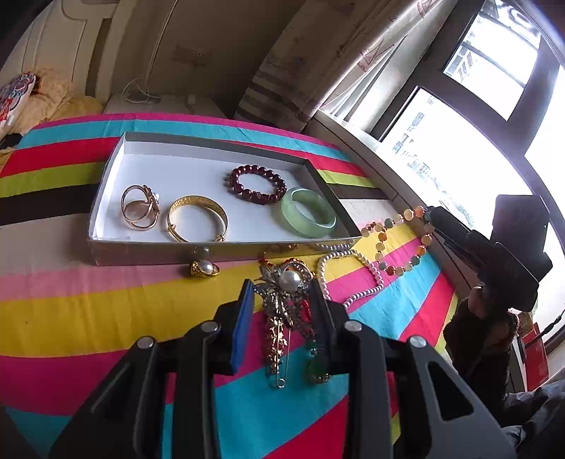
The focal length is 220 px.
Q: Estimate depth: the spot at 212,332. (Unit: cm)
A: It's roughly 7.4 centimetres from the lens.
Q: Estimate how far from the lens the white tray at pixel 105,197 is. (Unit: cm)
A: Depth: 15.1 centimetres.
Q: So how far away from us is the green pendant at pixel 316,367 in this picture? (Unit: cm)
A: I'd say 15.6 centimetres.
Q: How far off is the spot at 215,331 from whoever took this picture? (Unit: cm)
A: It's about 7.5 centimetres away.
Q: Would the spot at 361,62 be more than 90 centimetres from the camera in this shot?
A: no
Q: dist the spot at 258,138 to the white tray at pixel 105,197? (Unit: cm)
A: Close to 32.8 centimetres.
